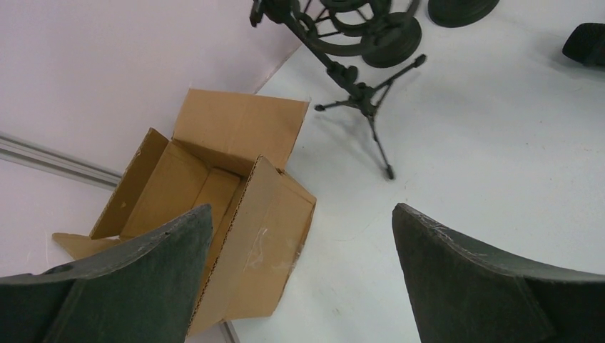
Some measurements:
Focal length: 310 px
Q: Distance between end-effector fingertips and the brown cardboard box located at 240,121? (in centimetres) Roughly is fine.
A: 36
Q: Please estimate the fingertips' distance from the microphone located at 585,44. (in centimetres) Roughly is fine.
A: 44
